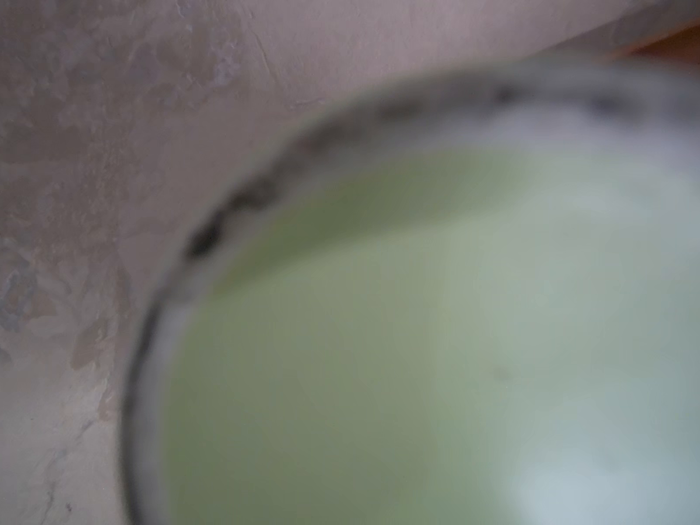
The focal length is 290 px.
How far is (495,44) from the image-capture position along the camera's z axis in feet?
0.41

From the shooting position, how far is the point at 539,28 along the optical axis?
0.415 feet

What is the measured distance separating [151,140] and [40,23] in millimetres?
61

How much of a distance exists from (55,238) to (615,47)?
0.25 metres

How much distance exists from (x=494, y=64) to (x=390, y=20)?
45mm

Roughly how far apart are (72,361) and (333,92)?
0.545 ft

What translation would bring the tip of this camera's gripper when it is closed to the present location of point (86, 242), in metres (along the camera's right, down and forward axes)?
(-0.103, -0.056, 0.022)

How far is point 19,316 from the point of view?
0.384 ft

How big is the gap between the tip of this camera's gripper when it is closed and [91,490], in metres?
0.14

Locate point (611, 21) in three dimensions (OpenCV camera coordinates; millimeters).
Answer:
(102, -89, 130)

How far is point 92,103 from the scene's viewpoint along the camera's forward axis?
0.11 metres

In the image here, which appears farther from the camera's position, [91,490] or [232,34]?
[91,490]

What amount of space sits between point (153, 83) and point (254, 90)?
0.04 metres

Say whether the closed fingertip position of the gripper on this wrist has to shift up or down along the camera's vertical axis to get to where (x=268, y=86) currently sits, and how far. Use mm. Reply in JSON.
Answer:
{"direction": "up", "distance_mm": 116}

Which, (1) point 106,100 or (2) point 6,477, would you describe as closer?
(1) point 106,100

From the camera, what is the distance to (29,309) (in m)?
0.12

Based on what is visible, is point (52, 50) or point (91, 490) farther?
point (91, 490)

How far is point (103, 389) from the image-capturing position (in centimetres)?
12.8

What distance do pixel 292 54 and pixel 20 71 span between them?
0.11 m

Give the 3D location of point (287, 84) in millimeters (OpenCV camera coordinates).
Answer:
(-26, -69, 117)

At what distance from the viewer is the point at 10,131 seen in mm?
104

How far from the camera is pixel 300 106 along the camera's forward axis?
119 millimetres

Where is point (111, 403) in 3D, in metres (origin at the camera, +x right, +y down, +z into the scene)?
(-0.116, 0.064, 0.129)

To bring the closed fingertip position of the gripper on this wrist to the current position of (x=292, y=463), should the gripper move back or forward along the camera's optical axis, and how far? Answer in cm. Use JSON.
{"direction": "back", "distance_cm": 4.1}

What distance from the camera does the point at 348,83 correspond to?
0.12 metres
